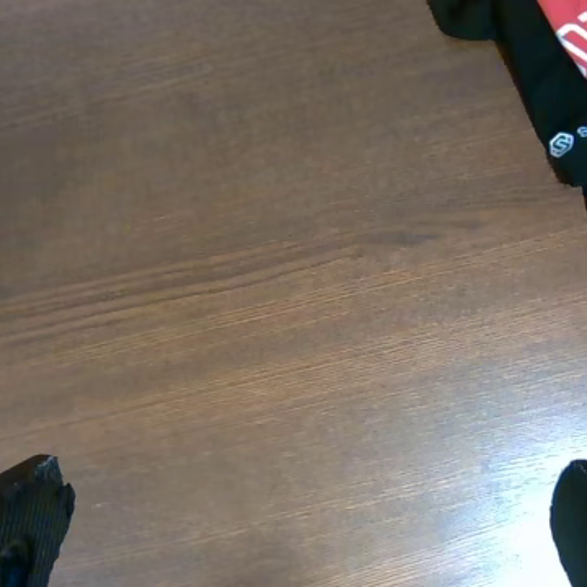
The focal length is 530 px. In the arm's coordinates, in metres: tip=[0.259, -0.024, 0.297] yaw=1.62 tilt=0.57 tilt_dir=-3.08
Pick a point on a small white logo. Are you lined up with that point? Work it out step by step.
Small white logo: at (561, 144)
Going straight down, the gripper lands at: (312, 397)
Gap right in the picture ≈ 0.193 m
Gap up in the picture ≈ 0.196 m
Picture right, in the arm's axes = (cos(yaw), sin(yaw)) = (cos(1.62), sin(1.62)) = (-0.049, 0.999)
Picture up, in the arm's axes = (-sin(yaw), cos(yaw)) = (-0.999, -0.049)
Move = gap right · picture right + gap up · picture up = 0.193 · (-0.049, 0.999) + 0.196 · (-0.999, -0.049) = (-0.205, 0.183) m
Goal = tip + move = (0.259, -0.024) + (-0.205, 0.183) = (0.054, 0.159) m
Distance to move = √((-0.205)² + 0.183²) = 0.275 m
Lined up (within 0.02 m)? 0.275 ≥ 0.02, so no
